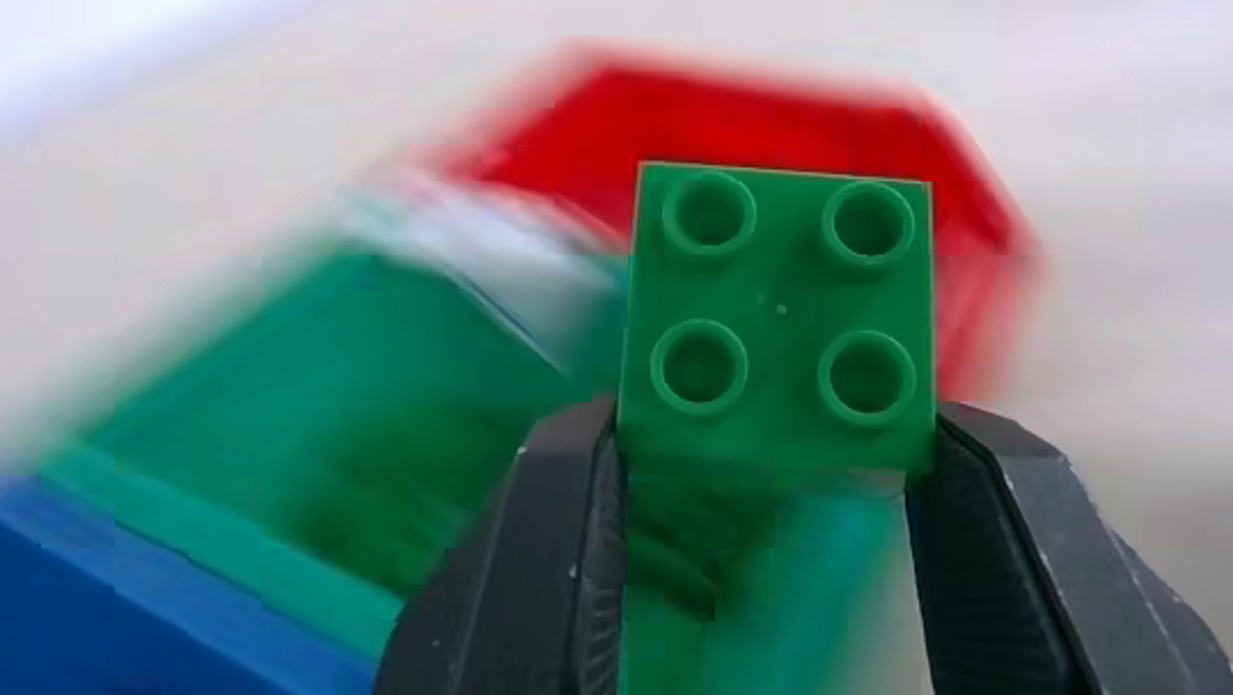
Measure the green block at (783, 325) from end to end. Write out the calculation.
Real span ≈ 3.4 cm
Edge pixels: (772, 486), (795, 170)
Apparent span = √((795 - 772)² + (486 - 170)²) = 317 px
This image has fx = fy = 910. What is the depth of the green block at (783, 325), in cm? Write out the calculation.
Depth = focal length · real span / apparent span = 910 · 3.4 / 317 = 9.8 cm
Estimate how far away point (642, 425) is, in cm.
9.1
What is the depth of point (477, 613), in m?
0.07
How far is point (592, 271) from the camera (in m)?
0.25
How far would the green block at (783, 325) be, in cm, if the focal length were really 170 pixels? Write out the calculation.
Depth = focal length · real span / apparent span = 170 · 3.4 / 317 = 1.8 cm
